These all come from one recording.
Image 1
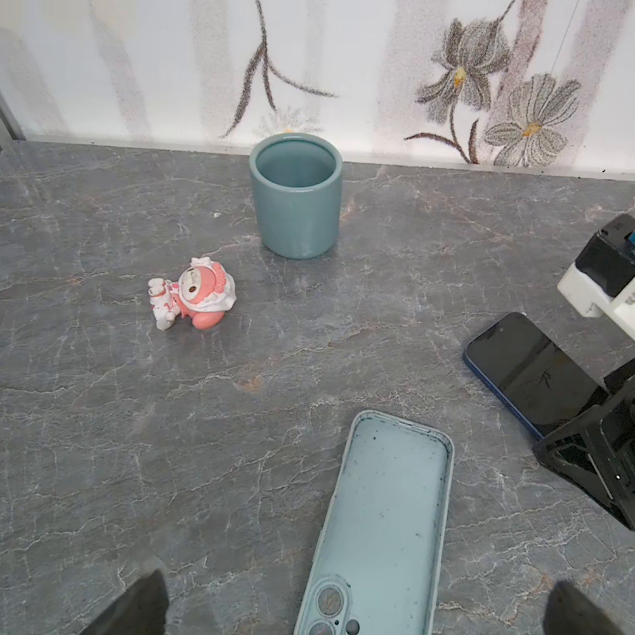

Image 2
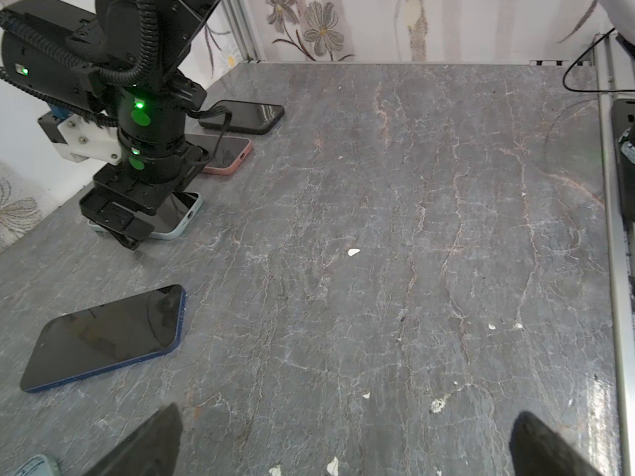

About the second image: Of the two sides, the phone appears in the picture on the left.
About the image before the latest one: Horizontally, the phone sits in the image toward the right.
